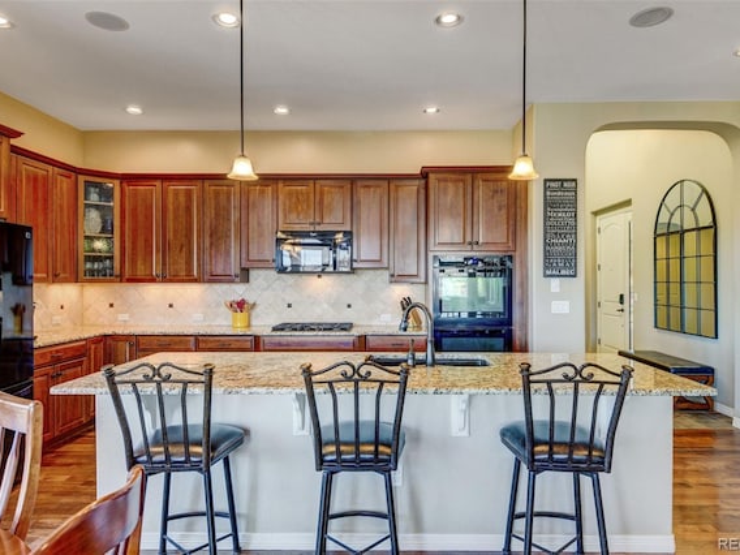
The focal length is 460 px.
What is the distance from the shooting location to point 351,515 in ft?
7.15

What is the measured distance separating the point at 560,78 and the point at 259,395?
329cm

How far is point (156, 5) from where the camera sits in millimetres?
2729

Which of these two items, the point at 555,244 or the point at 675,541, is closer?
the point at 675,541

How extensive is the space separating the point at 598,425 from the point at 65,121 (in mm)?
5419

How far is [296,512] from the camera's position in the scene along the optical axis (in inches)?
94.6

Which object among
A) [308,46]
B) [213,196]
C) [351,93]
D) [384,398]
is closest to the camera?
[384,398]

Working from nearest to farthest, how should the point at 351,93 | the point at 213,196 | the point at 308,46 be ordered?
the point at 308,46, the point at 351,93, the point at 213,196

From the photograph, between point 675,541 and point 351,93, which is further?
point 351,93

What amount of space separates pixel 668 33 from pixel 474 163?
2170mm

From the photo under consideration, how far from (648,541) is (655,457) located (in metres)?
0.43

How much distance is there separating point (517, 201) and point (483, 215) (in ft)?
1.15

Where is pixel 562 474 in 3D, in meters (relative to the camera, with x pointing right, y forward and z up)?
(0.99, 2.33, -1.02)

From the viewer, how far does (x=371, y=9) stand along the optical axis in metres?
2.73

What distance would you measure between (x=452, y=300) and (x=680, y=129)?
2697mm

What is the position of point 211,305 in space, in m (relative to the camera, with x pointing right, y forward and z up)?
(-1.70, 5.01, -0.30)

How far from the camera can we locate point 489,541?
2.34 meters

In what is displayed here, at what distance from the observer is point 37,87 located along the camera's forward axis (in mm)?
3915

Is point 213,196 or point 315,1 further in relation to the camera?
point 213,196

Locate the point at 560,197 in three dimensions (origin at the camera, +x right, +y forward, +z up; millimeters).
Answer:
(1732, 4099, 726)

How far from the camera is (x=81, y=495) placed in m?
3.03

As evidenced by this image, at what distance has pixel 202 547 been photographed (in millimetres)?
2226

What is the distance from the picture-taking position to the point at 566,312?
13.5 feet
